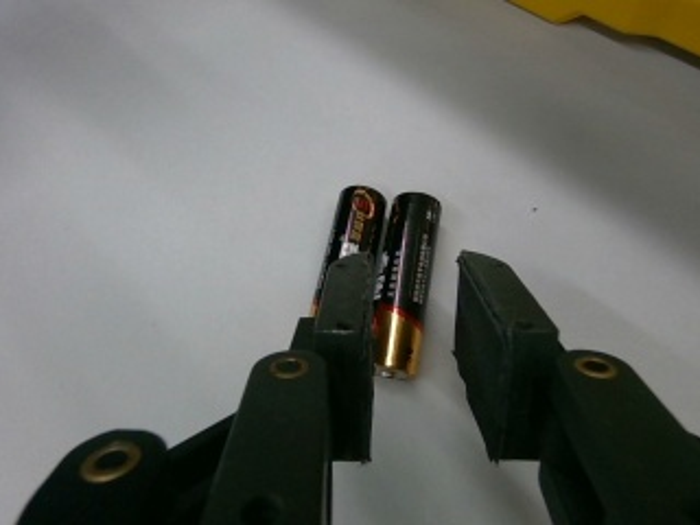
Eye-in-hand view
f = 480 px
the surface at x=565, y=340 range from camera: 116 mm.
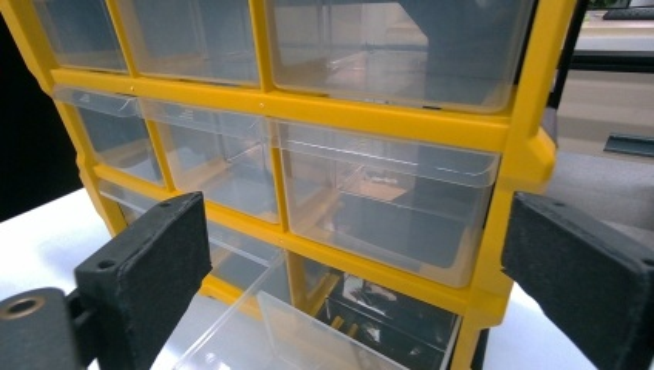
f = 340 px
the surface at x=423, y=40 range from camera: 135 mm.
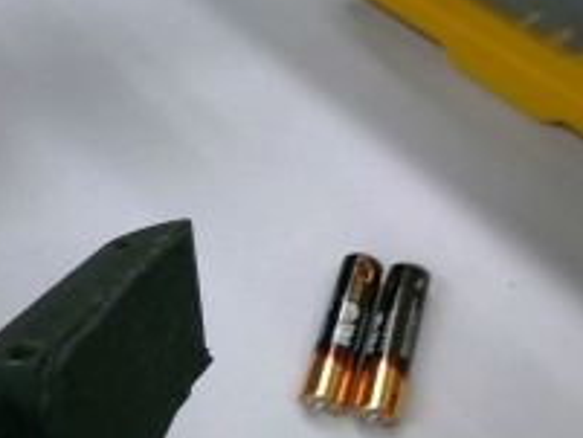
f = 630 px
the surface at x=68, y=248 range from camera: 238 mm.
